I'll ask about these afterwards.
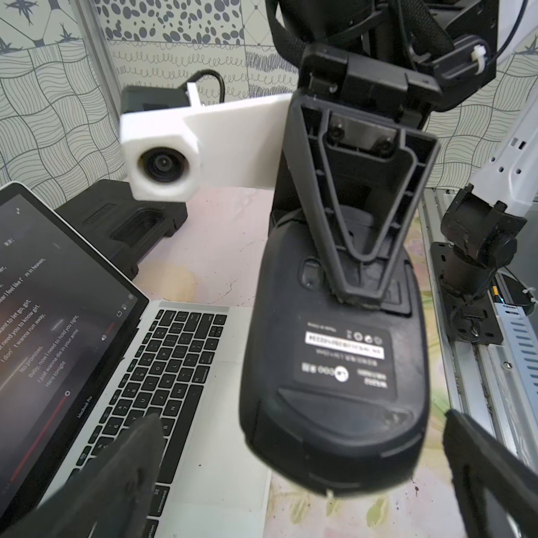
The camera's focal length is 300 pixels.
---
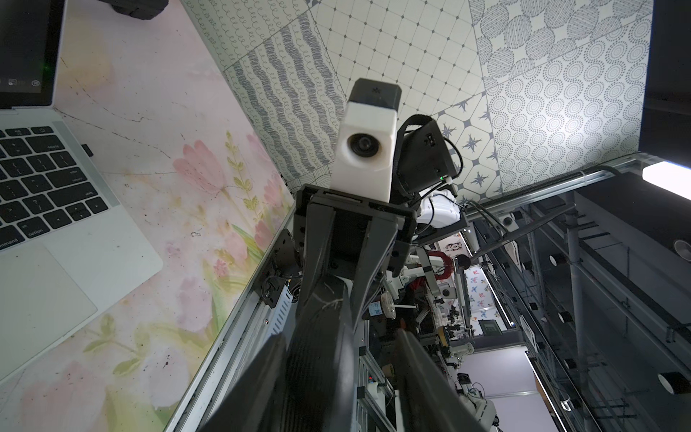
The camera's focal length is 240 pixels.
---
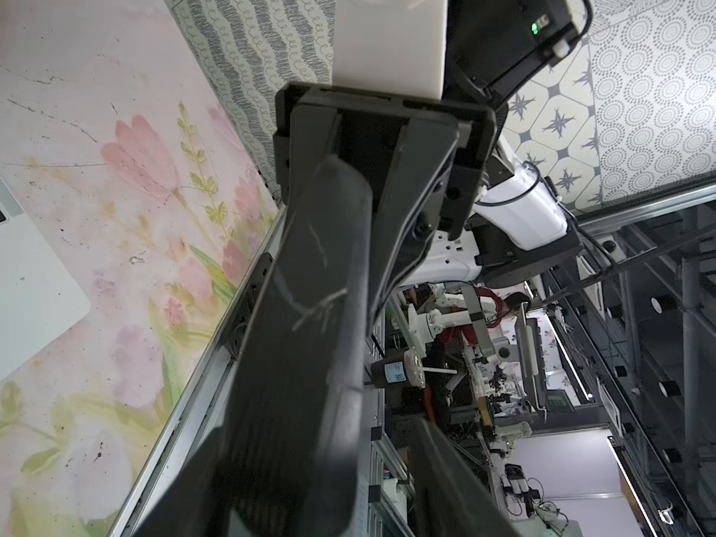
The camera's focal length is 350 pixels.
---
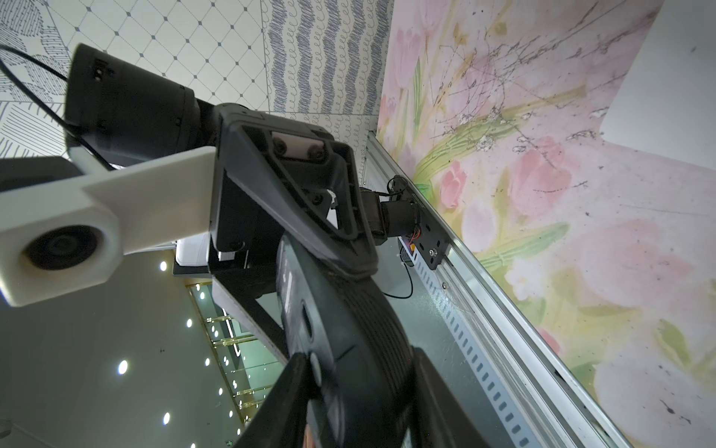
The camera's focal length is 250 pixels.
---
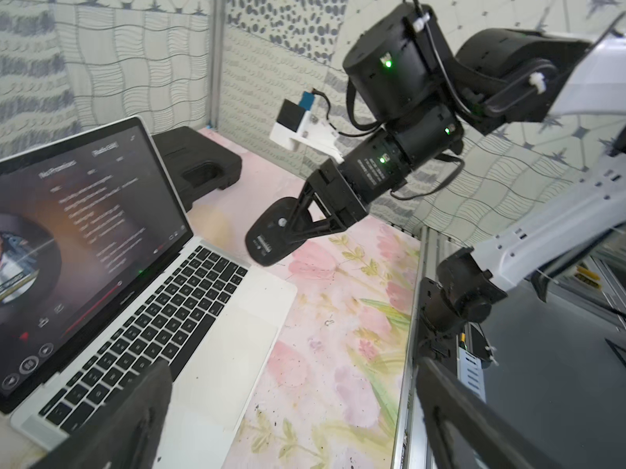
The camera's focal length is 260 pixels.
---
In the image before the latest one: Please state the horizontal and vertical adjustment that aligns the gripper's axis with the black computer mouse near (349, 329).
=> Left by 0.2 cm and up by 2.6 cm
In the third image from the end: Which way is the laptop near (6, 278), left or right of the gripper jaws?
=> Left
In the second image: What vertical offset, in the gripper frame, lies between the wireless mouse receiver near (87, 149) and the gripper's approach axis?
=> Up by 1.5 cm
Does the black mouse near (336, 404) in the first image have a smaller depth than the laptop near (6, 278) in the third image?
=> Yes
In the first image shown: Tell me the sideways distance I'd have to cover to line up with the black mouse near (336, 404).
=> Right by 0.8 cm
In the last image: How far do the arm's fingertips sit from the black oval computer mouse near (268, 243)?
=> 23.2 cm
